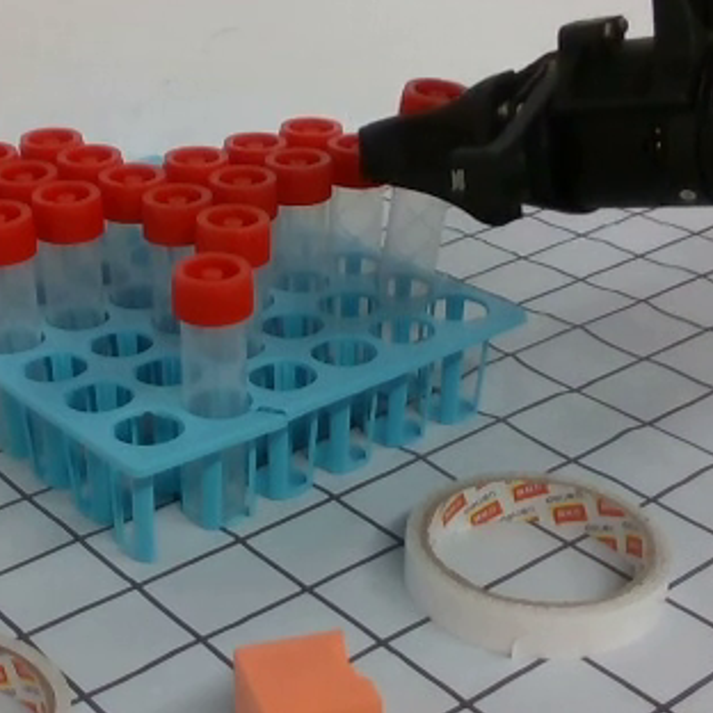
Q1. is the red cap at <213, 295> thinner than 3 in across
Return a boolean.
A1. True

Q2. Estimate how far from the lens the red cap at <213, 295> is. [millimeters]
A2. I'd estimate 489 mm.

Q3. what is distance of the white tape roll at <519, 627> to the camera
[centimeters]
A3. Approximately 47.5 cm.

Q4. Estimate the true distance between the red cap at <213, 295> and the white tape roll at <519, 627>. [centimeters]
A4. Around 15.6 cm, point to point.

